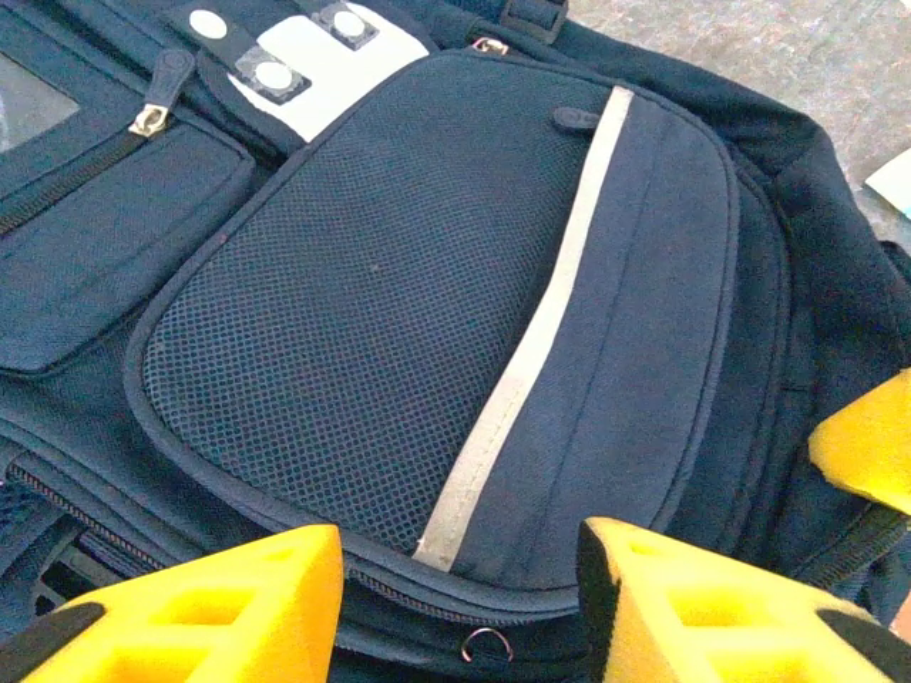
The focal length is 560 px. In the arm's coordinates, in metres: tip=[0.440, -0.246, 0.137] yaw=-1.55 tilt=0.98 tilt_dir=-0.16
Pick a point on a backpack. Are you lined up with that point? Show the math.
Backpack: pixel (427, 285)
Going straight down, the gripper lands at: (411, 580)
Error right in the picture: about 0.004 m
Error up in the picture: about 0.090 m
Picture right, in the arm's axes = (cos(yaw), sin(yaw)) = (cos(-1.55), sin(-1.55)) = (0.021, -1.000)
Picture up, in the arm's axes = (-sin(yaw), cos(yaw)) = (1.000, 0.021)
Move = error right * picture right + error up * picture up = 0.004 * (0.021, -1.000) + 0.090 * (1.000, 0.021) = (0.090, -0.002) m
Goal = tip + move = (0.440, -0.246) + (0.090, -0.002) = (0.530, -0.248) m
Distance to move = sqrt(0.090^2 + (-0.002)^2) = 0.090 m
Lined up (within 0.02 m)? 0.090 >= 0.02, so no
